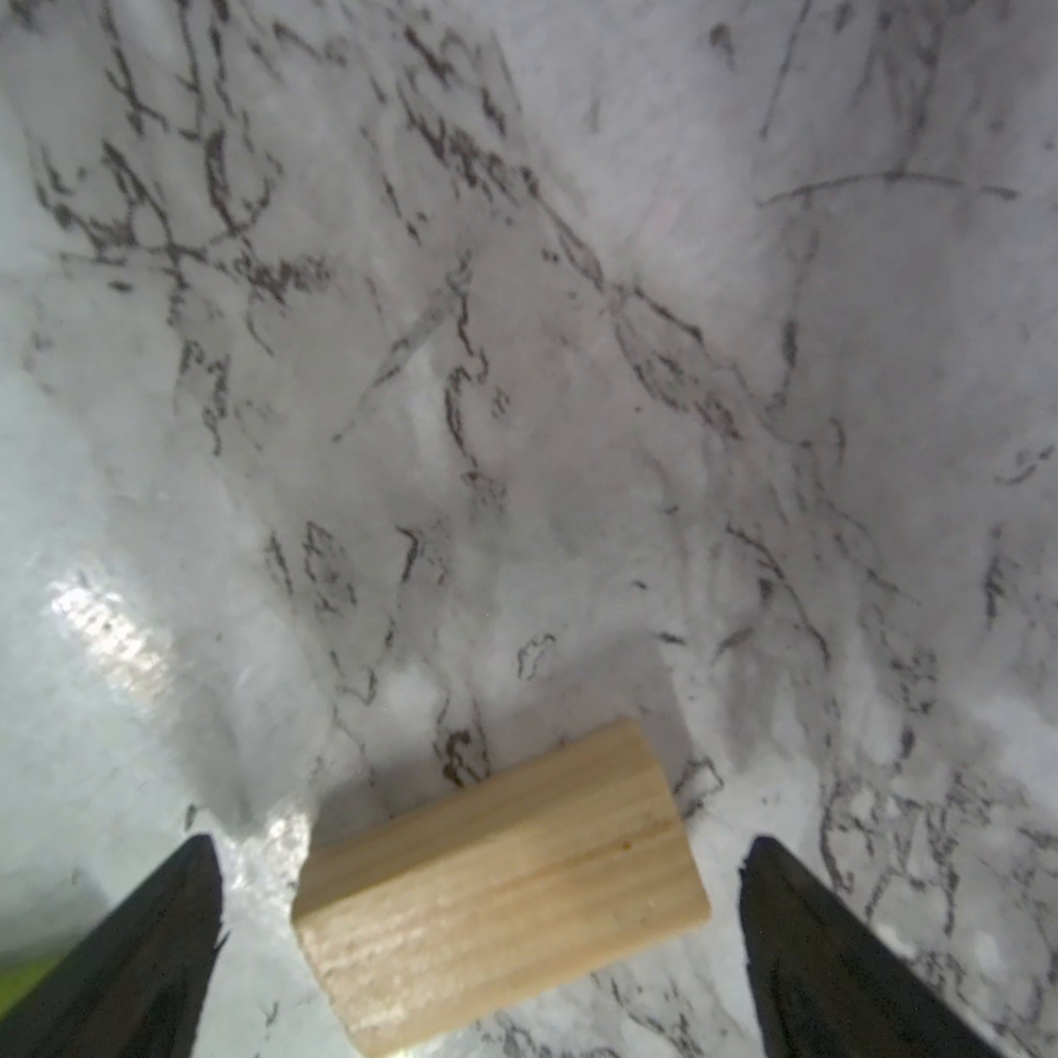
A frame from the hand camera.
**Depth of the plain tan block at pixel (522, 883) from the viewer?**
~9.4 cm

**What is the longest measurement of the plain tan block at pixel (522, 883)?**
~6.0 cm

